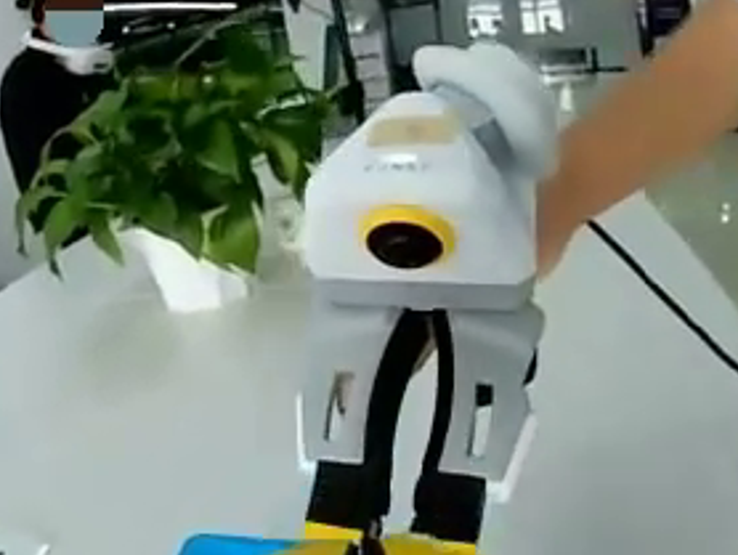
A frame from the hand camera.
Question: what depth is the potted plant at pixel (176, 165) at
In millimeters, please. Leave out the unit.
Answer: 566

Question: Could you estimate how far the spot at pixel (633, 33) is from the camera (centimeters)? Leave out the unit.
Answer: 515.6

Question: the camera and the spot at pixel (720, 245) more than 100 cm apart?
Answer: Yes.

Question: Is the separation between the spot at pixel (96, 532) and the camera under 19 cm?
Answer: No.

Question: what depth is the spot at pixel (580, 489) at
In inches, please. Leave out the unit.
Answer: 12.9

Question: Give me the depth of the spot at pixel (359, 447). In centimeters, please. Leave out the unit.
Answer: 18.1

